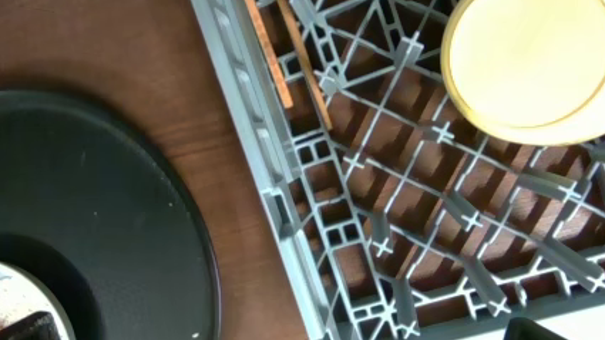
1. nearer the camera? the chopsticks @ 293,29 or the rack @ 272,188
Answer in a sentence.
The nearer to the camera, of the chopsticks @ 293,29 and the rack @ 272,188, is the rack.
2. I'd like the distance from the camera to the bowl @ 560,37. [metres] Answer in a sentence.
From the lens, the bowl @ 560,37 is about 0.24 m away.
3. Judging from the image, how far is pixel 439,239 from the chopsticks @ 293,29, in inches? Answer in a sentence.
The estimated distance from the chopsticks @ 293,29 to pixel 439,239 is 8 in.
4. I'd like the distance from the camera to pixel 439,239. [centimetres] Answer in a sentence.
Pixel 439,239 has a depth from the camera of 36 cm.
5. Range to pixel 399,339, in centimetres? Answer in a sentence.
The distance between the lens and pixel 399,339 is 36 cm.
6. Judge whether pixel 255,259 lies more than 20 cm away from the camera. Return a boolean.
True
